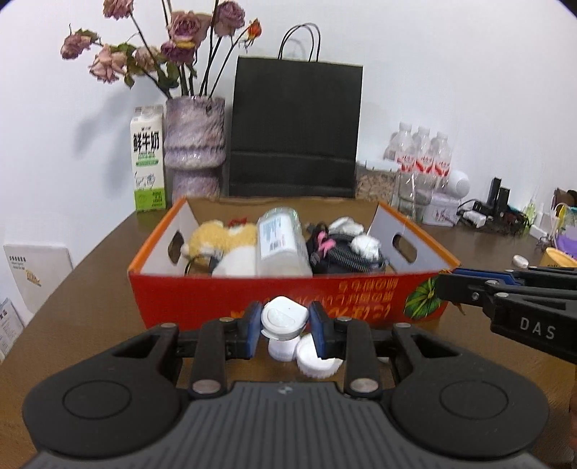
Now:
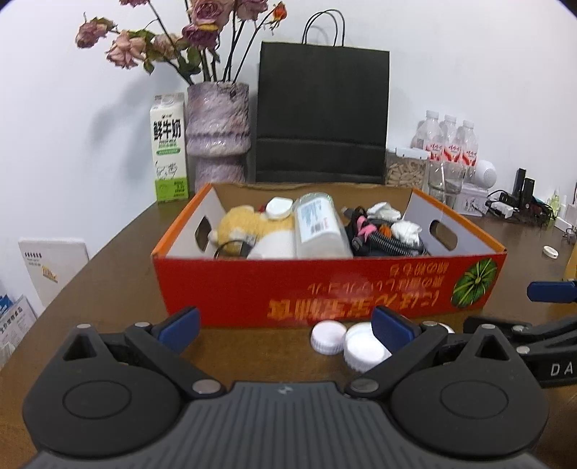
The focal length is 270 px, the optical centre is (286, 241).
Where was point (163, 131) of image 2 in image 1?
[142, 143]
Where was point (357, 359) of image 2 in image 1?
[307, 366]
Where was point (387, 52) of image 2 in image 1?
[360, 68]
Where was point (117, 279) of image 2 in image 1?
[98, 288]
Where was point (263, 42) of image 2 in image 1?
[240, 57]
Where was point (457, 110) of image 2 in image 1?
[432, 122]
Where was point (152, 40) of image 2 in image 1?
[133, 54]
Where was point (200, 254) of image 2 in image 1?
[171, 268]
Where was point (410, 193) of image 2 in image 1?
[376, 206]
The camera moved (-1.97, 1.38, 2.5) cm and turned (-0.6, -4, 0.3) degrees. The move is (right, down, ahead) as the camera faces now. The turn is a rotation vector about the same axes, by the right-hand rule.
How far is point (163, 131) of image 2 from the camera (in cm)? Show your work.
In image 1: (142, 143)
Lens distortion: too large to triangulate
Depth by eye ≈ 48.1 cm
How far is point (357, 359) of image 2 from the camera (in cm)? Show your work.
In image 1: (307, 366)
Lens distortion: too large to triangulate
Depth by eye ≈ 17.6 cm
